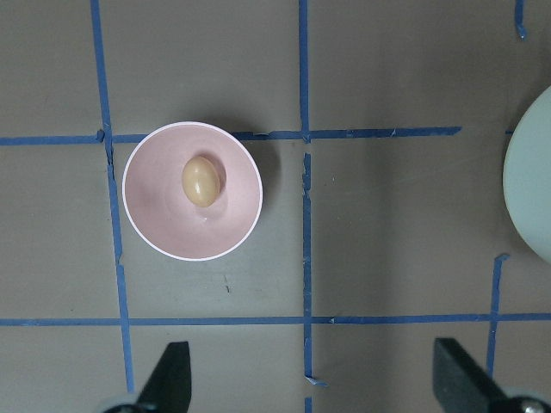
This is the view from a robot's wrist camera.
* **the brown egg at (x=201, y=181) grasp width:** 42mm
